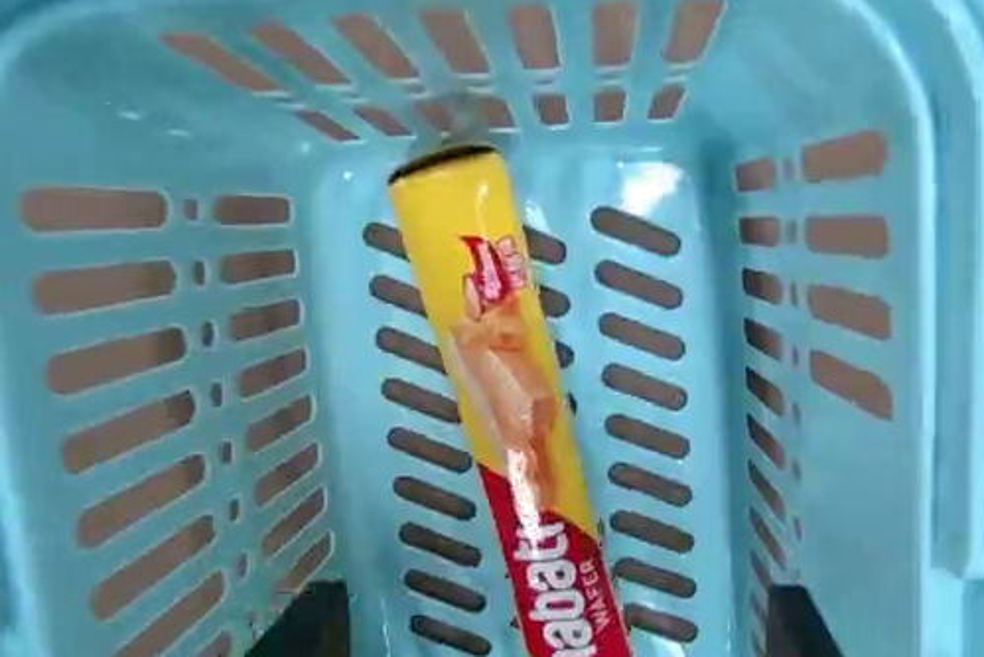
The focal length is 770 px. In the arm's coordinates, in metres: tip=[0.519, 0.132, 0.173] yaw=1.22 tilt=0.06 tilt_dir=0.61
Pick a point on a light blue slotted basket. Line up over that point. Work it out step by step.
Light blue slotted basket: pixel (764, 93)
Spot straight below the gripper: (567, 478)
Gap right in the picture ≈ 0.058 m
Gap up in the picture ≈ 0.113 m
Picture right, in the arm's axes = (cos(yaw), sin(yaw)) = (cos(1.22), sin(1.22)) = (0.344, 0.939)
Picture up, in the arm's axes = (-sin(yaw), cos(yaw)) = (-0.939, 0.344)
Move = gap right × picture right + gap up × picture up = 0.058 × (0.344, 0.939) + 0.113 × (-0.939, 0.344) = (-0.086, 0.093) m
New position = tip + move = (0.519, 0.132) + (-0.086, 0.093) = (0.433, 0.225) m
Length of the move = √((-0.086)² + 0.093²) = 0.127 m
Lined up to begin with (within 0.02 m)? 0.127 ≥ 0.02, so no
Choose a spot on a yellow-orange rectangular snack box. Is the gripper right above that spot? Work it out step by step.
Yellow-orange rectangular snack box: pixel (452, 198)
Spot straight below the gripper: (567, 478)
Gap right in the picture ≈ -0.032 m
Gap up in the picture ≈ 0.083 m
Picture right, in the arm's axes = (cos(yaw), sin(yaw)) = (cos(1.22), sin(1.22)) = (0.344, 0.939)
Picture up, in the arm's axes = (-sin(yaw), cos(yaw)) = (-0.939, 0.344)
Move = gap right × picture right + gap up × picture up = -0.032 × (0.344, 0.939) + 0.083 × (-0.939, 0.344) = (-0.089, -0.001) m
New position = tip + move = (0.519, 0.132) + (-0.089, -0.001) = (0.430, 0.131) m
Length of the move = √((-0.089)² + (-0.001)²) = 0.089 m
Lined up (within 0.02 m)? 0.089 ≥ 0.02, so no
